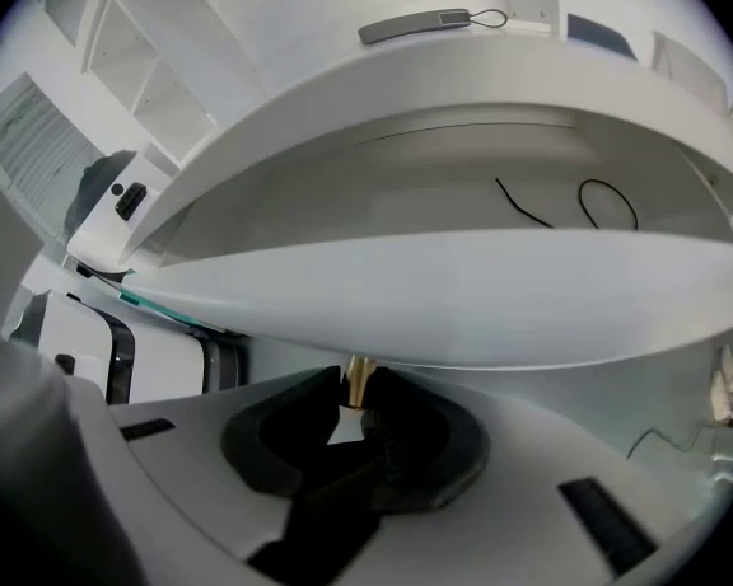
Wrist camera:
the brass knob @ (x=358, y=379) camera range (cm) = 10.0
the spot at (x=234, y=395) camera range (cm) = 6.4
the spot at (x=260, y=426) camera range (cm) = 5.3
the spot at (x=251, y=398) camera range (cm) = 6.5
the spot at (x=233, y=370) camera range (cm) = 69.9
